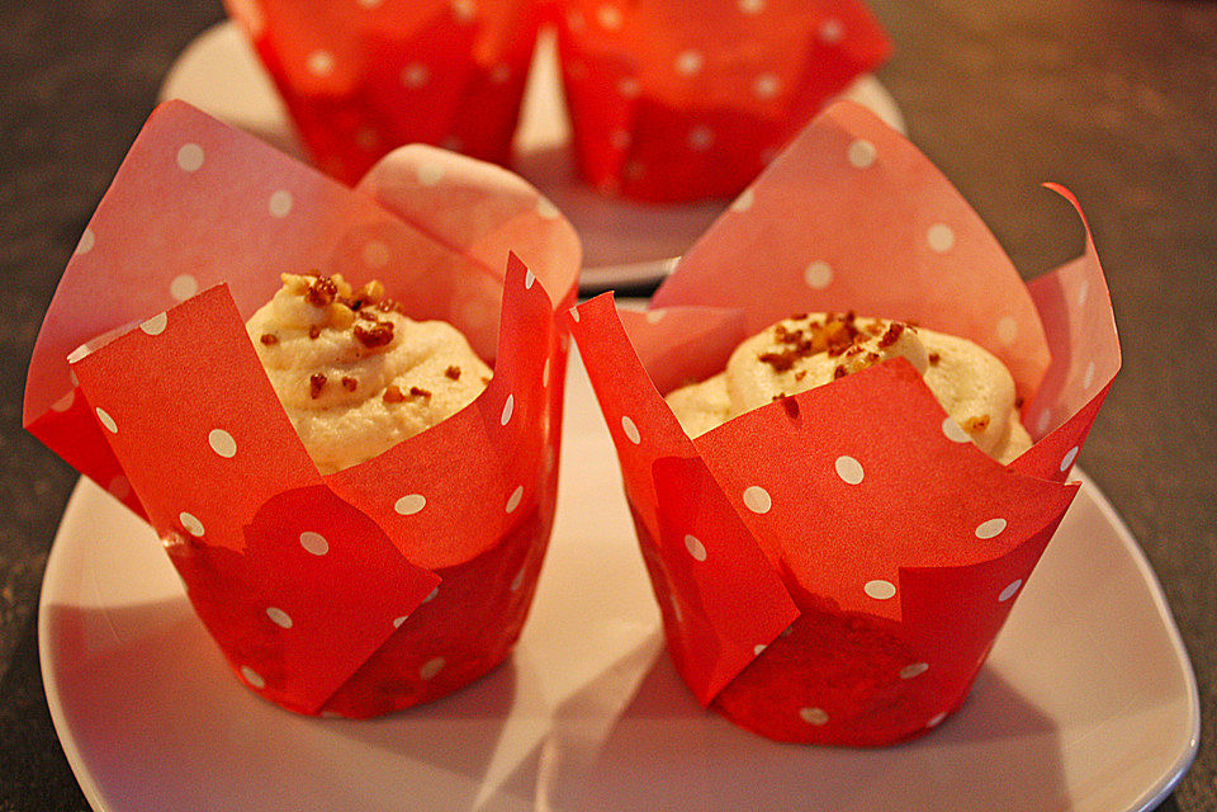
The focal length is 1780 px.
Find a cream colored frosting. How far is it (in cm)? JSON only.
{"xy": [849, 354], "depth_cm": 28.1}
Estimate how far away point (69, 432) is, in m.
0.284
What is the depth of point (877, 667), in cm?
27.3
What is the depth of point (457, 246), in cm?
30.9
